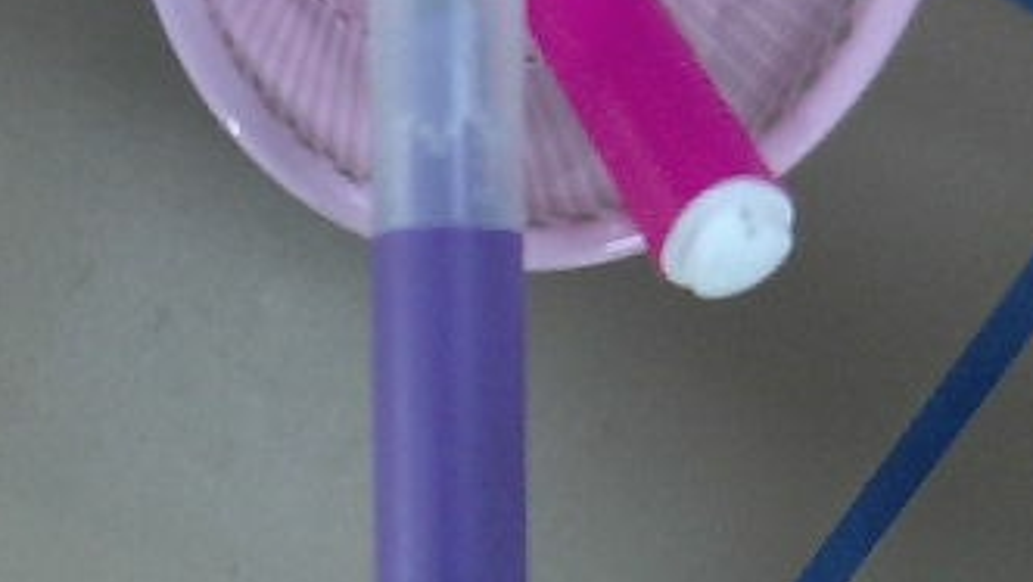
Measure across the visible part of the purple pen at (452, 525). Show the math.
Real span ≈ 1.4 cm
Edge pixels: (378, 526), (524, 525)
Apparent span = √((524 − 378)² + (526 − 525)²) = 146 px
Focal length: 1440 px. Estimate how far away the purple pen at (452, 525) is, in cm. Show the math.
Depth = focal length × real span ÷ apparent span = 1440 × 1.4 ÷ 146 = 13.8 cm
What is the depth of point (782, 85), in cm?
19.8
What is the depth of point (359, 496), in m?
0.295
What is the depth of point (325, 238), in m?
0.269
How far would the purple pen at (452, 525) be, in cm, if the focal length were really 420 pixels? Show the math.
Depth = focal length × real span ÷ apparent span = 420 × 1.4 ÷ 146 = 4.0 cm
